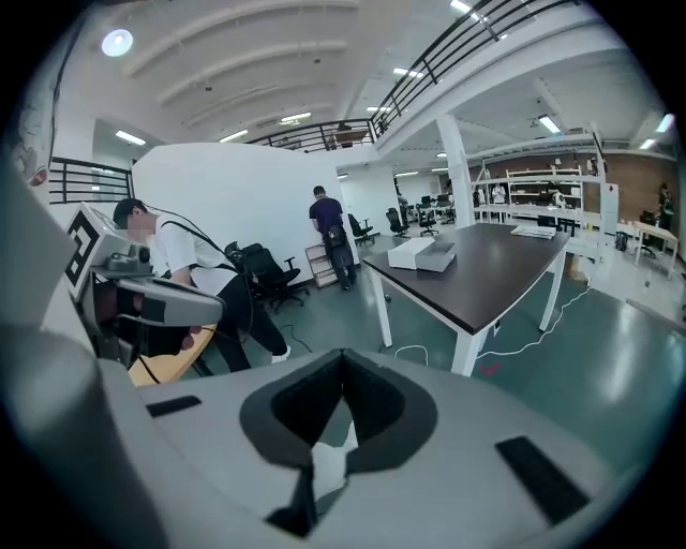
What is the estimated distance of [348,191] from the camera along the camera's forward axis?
5.243 metres

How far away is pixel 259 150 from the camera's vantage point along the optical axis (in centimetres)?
208.7

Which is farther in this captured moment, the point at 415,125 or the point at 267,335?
the point at 415,125

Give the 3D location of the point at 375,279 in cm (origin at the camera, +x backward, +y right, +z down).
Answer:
(-105.2, 21.6, 6.3)

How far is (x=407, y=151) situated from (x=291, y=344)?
597.1cm

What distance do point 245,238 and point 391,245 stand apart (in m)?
3.619

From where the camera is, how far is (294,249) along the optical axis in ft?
9.010

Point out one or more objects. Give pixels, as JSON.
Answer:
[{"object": "box", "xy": [424, 253]}]

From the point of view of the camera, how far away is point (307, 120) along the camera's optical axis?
4682 mm

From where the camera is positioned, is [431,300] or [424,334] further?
[424,334]

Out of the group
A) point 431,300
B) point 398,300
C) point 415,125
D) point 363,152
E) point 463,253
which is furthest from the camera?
point 363,152

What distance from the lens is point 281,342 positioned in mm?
1329

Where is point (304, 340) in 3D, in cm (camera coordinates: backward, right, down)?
(-156.7, -39.2, 73.0)

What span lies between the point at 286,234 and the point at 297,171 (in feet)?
3.569

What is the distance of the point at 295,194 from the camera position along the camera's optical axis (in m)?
2.505

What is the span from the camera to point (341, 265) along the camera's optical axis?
217.0 cm

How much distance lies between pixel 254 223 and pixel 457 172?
349.9cm

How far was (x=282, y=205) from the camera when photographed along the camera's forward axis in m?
2.492
